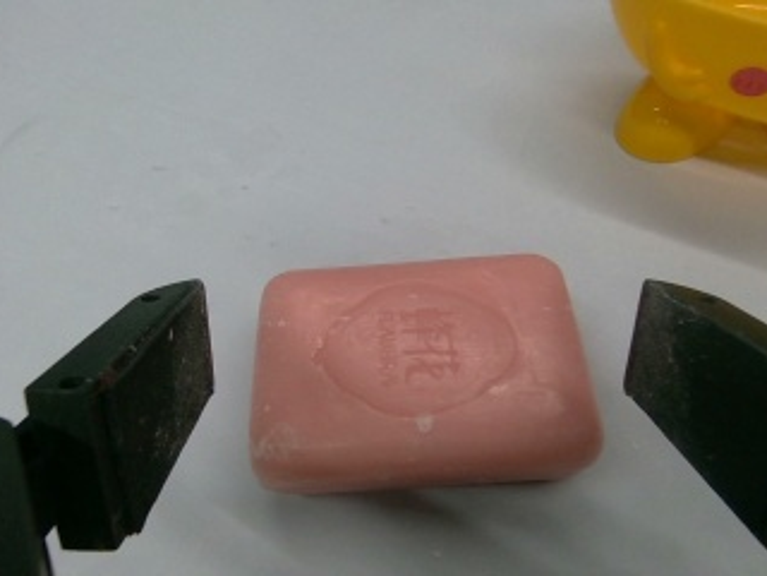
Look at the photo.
Operator: To tow the dish seen at (x=756, y=82) closer to the centre of the photo, which side of it should the rope be tied to, right or left?
Robot: left
Operator: Is the left half of the image free of the part of the dish seen at (x=756, y=82)?
Robot: yes
